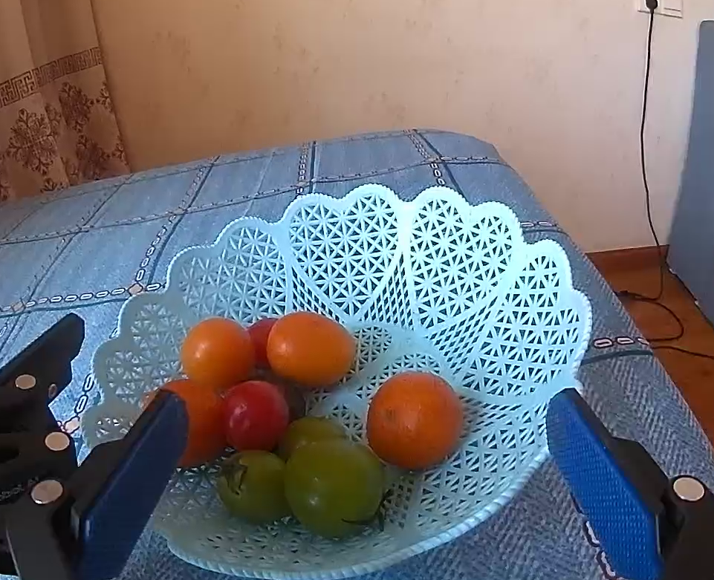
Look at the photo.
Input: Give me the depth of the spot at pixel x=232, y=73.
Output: 105.2 centimeters from the camera.
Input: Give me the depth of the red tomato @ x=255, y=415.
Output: 16.4 centimeters from the camera.
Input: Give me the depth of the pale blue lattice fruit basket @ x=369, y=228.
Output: 26.8 centimeters from the camera.
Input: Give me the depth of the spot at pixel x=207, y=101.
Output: 109.3 centimeters from the camera.
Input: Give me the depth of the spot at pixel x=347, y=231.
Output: 27.2 centimeters from the camera.
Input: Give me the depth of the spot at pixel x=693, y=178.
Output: 114.1 centimeters from the camera.
